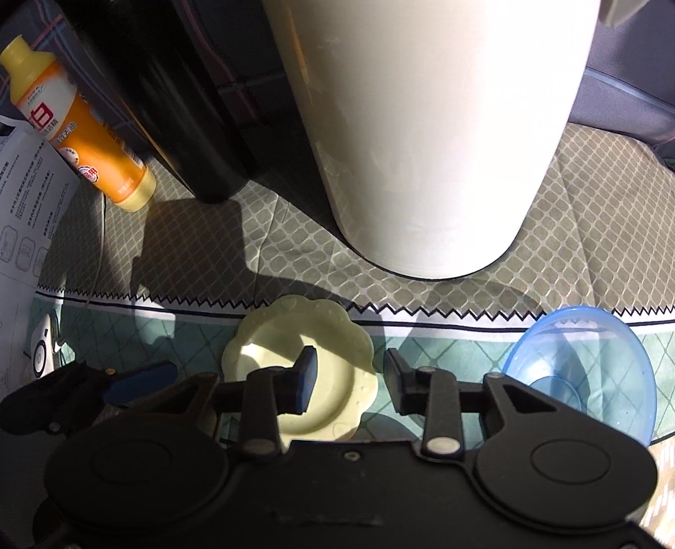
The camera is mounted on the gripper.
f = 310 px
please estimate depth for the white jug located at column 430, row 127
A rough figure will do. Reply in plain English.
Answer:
The camera depth at the white jug located at column 430, row 127 is 102 millimeters.
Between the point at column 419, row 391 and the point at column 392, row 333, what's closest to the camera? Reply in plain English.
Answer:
Comparing how far the point at column 419, row 391 and the point at column 392, row 333 are from the camera, the nearer is the point at column 419, row 391.
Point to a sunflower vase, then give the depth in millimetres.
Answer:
I can't find the sunflower vase in this picture.
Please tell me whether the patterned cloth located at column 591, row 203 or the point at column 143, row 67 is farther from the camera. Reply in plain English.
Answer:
Seen from the camera, of the patterned cloth located at column 591, row 203 and the point at column 143, row 67 the further one is the patterned cloth located at column 591, row 203.
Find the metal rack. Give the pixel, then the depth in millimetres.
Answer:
No metal rack in view, so I can't say.
